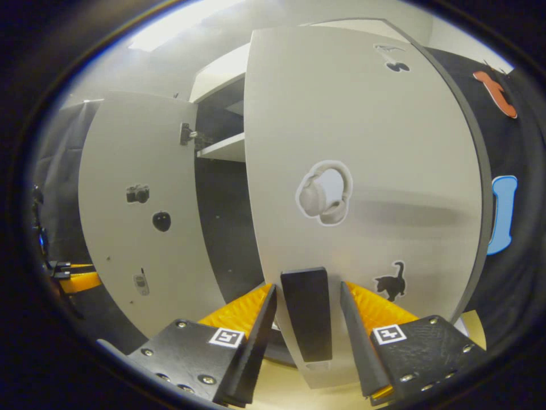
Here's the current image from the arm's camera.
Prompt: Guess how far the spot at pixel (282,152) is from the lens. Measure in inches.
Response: 5.2 in from the camera.

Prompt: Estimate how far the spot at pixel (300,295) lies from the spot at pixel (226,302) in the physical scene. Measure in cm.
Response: 37.4 cm or so.

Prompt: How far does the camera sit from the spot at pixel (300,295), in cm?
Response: Approximately 13.5 cm.

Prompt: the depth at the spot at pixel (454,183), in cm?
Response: Depth: 8.5 cm.

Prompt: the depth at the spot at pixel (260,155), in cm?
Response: Close to 13.7 cm.

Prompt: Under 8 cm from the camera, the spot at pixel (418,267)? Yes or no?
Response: no

